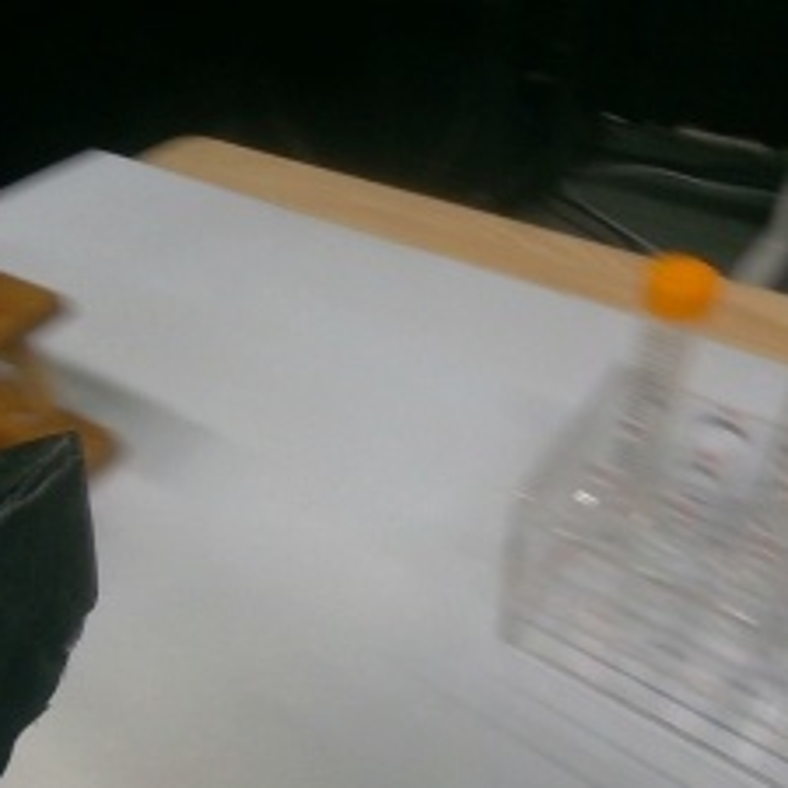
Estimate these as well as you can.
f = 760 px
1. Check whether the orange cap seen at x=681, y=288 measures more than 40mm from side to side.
nope
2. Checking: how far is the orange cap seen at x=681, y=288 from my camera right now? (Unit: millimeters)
214mm
